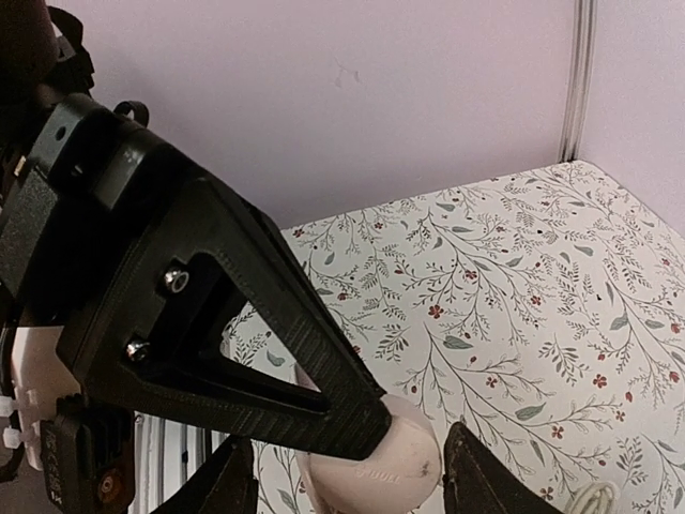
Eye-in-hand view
1. Which has more distance from the camera: pixel [329, 229] or pixel [313, 364]?
pixel [329, 229]
2. Give the 3D distance separating pixel [489, 369] and pixel [106, 412].
about 13.6 inches
3. Estimate the distance from the camera to pixel [106, 412].
about 3.9 inches
4. Estimate the real-world distance between pixel [313, 364] and pixel [329, 229].
about 18.9 inches
5. Tell me how far into the scene pixel [501, 79] sits, measured from the camera.
about 21.3 inches
6. Quick one: depth of pixel [489, 369]?
about 13.6 inches
7. Please compute the straight-line distance between pixel [328, 60] and pixel [548, 135].
about 18.4 inches
8. How much more remote from the camera is pixel [548, 135] than pixel [328, 60]?
about 6.3 inches
